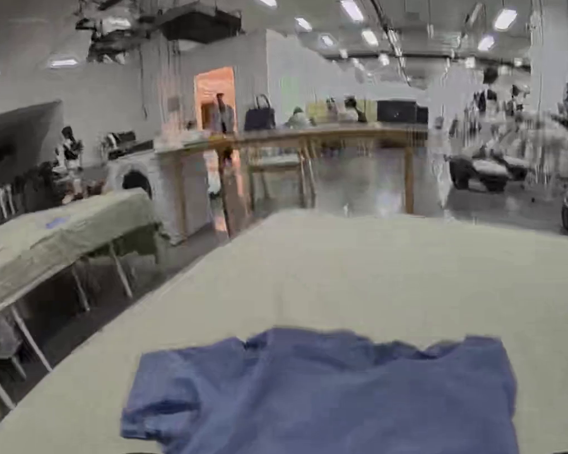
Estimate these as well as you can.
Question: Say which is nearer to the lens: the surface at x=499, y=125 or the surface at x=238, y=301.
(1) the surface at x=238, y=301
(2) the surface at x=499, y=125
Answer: 1

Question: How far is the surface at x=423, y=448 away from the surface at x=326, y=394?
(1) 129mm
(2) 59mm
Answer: 1

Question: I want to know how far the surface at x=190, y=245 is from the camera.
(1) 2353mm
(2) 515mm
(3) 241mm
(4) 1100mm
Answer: 1

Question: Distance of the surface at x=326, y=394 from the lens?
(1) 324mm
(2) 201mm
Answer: 1

